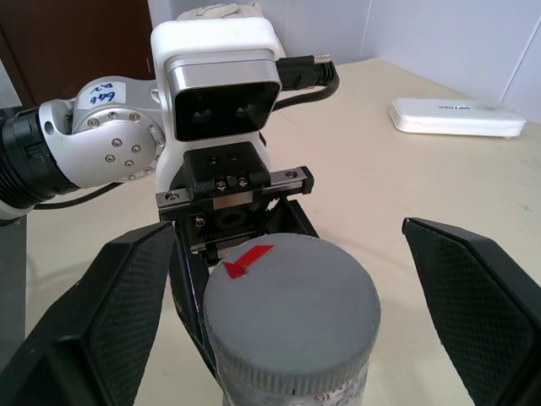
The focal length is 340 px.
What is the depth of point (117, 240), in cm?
7.9
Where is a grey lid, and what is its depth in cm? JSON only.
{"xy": [292, 309], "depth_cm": 8.5}
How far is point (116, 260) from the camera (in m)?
0.071
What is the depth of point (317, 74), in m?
0.153
